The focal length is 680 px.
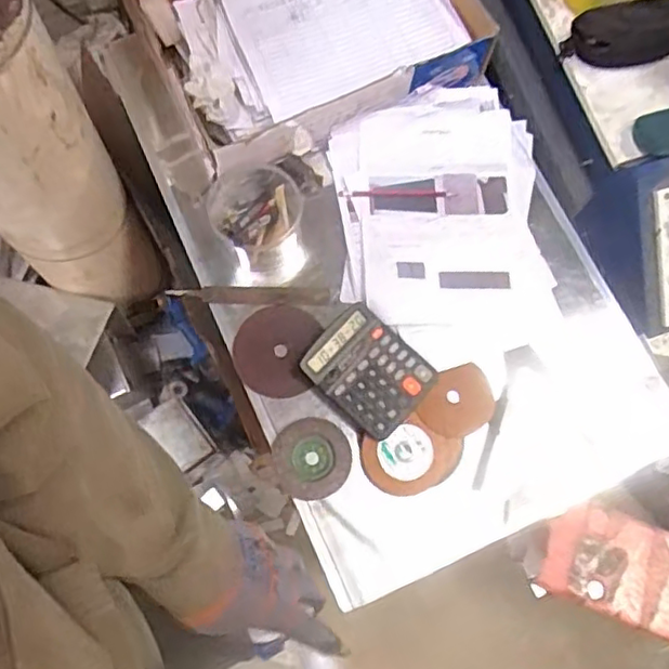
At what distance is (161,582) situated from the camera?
508 mm

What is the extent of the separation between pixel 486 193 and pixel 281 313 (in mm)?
318

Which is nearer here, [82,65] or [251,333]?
[251,333]

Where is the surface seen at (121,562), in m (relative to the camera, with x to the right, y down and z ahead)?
(-0.147, 0.157, 0.469)

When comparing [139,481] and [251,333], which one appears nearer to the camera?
[139,481]

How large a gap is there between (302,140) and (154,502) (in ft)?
1.831

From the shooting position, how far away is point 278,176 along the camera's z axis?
2.870ft

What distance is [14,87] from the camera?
744 mm

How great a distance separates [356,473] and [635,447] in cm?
34.5

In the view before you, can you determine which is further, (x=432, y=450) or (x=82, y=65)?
(x=82, y=65)

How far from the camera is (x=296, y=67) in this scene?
0.905 m

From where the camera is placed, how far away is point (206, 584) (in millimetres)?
530

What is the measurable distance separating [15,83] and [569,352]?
729 millimetres

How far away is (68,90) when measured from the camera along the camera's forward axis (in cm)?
84.4

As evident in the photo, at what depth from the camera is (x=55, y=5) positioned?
4.587ft

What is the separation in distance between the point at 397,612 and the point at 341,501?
2.058 feet

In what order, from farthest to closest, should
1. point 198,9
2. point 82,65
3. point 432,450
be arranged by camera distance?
point 82,65, point 198,9, point 432,450

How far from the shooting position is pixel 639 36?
0.825 m

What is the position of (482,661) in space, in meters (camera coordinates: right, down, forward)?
(0.289, 0.641, 1.329)

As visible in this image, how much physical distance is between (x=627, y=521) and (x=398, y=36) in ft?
2.726

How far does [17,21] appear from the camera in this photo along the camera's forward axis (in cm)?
70.3

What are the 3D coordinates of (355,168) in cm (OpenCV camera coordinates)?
(2.9, -22.5, 91.8)

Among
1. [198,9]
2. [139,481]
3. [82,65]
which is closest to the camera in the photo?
[139,481]
